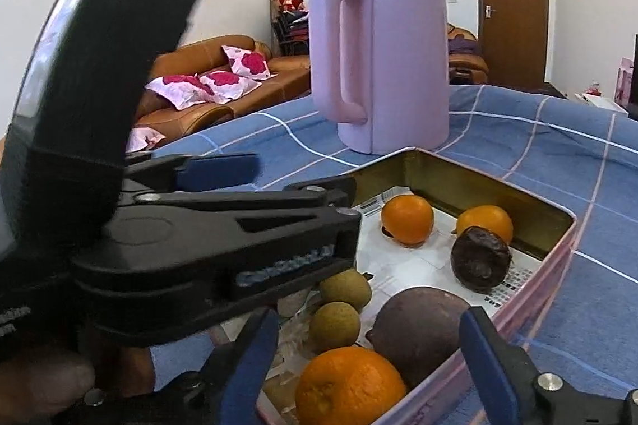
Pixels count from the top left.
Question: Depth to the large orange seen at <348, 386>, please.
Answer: 11.3 cm.

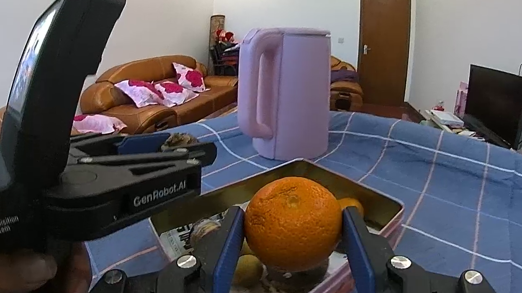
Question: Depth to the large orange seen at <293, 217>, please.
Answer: 10.2 cm.

